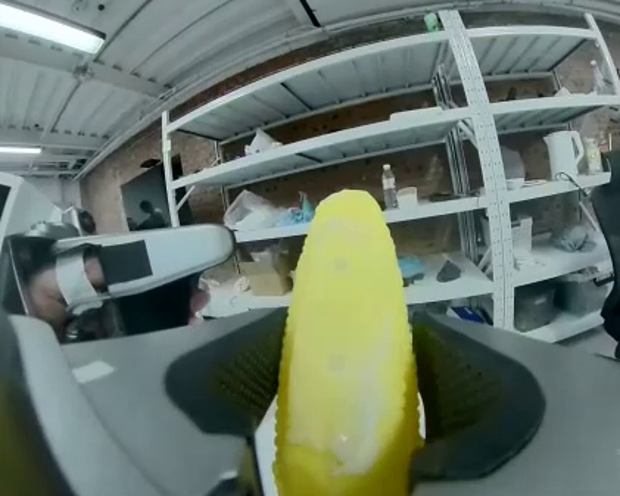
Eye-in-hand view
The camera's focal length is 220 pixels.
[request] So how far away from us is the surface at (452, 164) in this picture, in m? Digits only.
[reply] 1.191
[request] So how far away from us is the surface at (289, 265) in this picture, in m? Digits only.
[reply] 1.406
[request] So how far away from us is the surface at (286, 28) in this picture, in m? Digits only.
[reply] 1.442
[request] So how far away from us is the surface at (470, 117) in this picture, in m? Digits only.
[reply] 0.681
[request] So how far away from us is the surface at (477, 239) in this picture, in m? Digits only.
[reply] 1.263
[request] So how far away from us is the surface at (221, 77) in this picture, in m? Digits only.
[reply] 1.755
